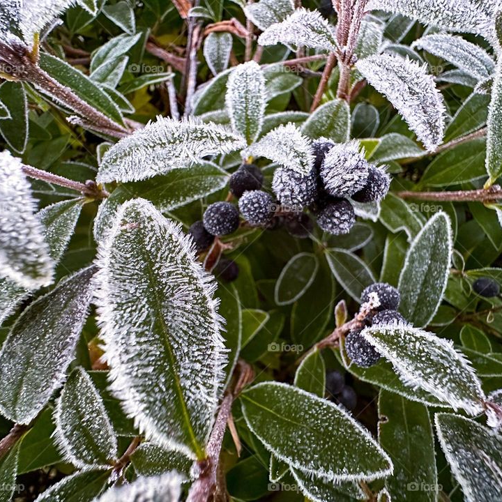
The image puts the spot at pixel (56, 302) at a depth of 123 millimeters.
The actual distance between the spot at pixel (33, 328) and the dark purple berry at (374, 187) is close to 77 millimeters.
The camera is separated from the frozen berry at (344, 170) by 109 millimeters.
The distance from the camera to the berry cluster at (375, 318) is 119 millimeters.
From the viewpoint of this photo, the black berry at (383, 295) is 125 millimeters away.
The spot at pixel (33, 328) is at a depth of 121 millimeters.
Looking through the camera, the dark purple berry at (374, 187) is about 114 millimeters away.
